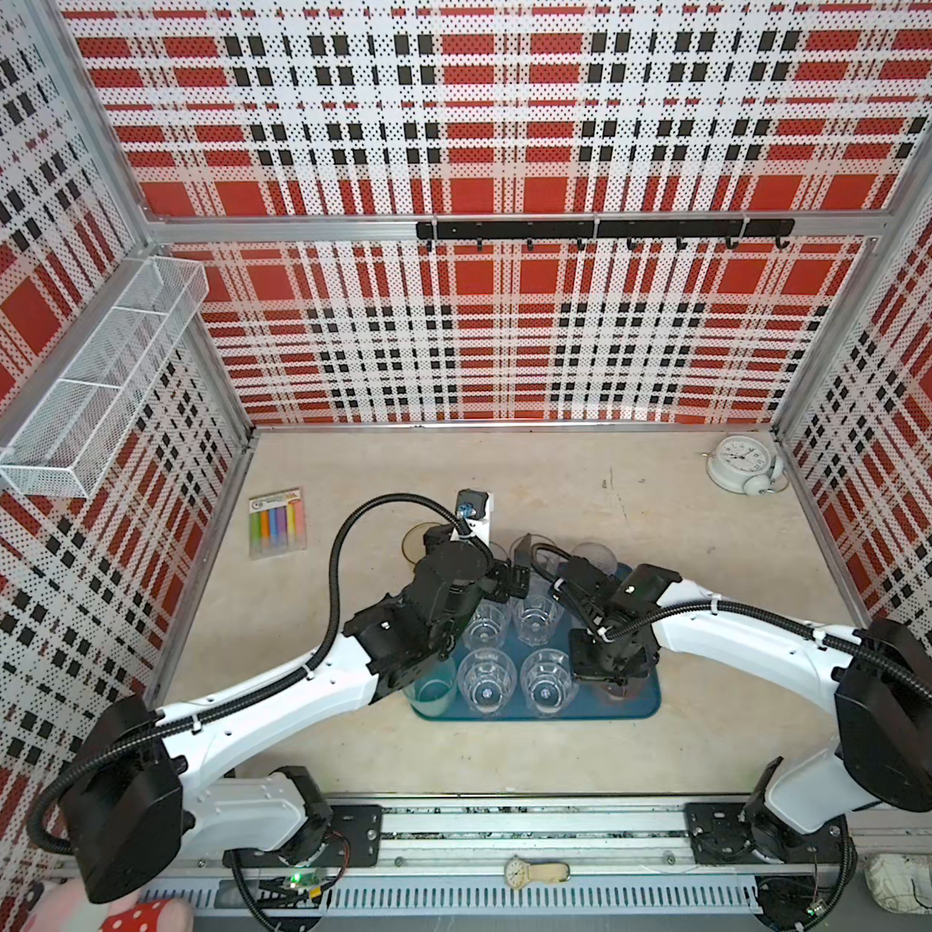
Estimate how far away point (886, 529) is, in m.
0.956
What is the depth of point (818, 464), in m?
1.151
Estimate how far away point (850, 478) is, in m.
1.050
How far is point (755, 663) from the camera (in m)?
0.511
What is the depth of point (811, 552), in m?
1.037
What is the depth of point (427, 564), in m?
0.564
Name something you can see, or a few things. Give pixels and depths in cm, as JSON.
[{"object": "white alarm clock", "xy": [740, 463], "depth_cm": 111.3}]
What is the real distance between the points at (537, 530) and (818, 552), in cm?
51.3
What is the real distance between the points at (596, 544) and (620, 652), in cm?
26.4
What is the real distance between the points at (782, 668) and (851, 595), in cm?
67.6
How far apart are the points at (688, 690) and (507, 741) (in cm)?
29.1
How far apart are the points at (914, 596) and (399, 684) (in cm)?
83.3
